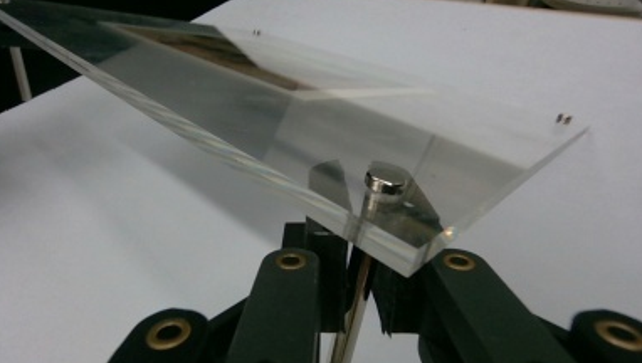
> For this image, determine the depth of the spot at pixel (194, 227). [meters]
About 0.220 meters.
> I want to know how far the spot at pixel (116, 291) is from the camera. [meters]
About 0.195 meters.
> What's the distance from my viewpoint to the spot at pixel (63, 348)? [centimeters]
About 17.6 centimeters.
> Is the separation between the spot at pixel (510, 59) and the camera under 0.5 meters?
Yes.
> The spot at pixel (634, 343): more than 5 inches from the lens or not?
No.
